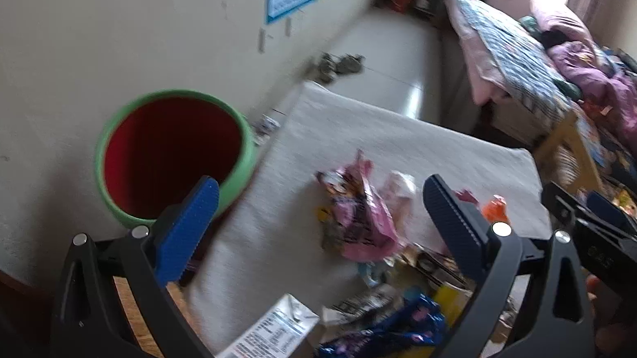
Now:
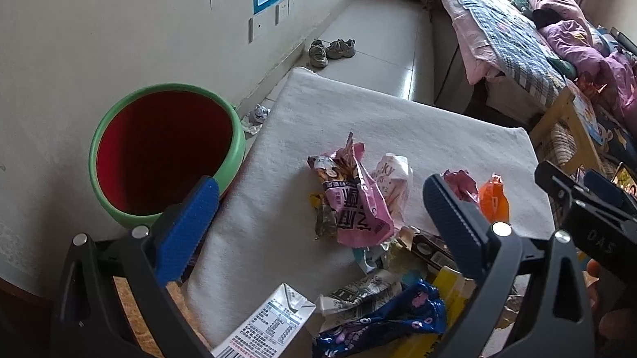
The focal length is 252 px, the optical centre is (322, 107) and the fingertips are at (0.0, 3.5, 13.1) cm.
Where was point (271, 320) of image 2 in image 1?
[275, 329]
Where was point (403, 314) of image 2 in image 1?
[403, 328]
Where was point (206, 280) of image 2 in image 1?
[209, 287]
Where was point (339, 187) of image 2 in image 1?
[347, 203]
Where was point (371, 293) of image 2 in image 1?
[373, 307]
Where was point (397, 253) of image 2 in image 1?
[401, 269]
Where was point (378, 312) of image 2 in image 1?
[379, 325]
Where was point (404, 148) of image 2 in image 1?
[409, 166]
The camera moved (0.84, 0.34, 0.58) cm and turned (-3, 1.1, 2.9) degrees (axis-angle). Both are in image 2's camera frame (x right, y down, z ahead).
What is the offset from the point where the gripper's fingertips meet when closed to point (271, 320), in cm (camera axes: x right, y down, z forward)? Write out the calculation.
Match in image 1: (275, 329)
Lens distortion: too large to triangulate
Depth by eye ≈ 14.6 cm
Right of the camera ≈ -4.1 cm
Down from the camera ≈ 17.4 cm
Offset = (right, down, depth) - fingertips = (-4.1, 17.4, 14.6) - (0.0, 3.5, 13.1) = (-4.1, 13.9, 1.5) cm
Would closing now pinch that exact spot? no
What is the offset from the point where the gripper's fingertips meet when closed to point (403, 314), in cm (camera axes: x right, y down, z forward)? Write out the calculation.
Match in image 1: (403, 328)
Lens distortion: too large to triangulate
Depth by eye ≈ 15.5 cm
Right of the camera ≈ 7.1 cm
Down from the camera ≈ 18.2 cm
Offset = (right, down, depth) - fingertips = (7.1, 18.2, 15.5) - (0.0, 3.5, 13.1) = (7.1, 14.7, 2.4) cm
Would closing now pinch that exact spot? no
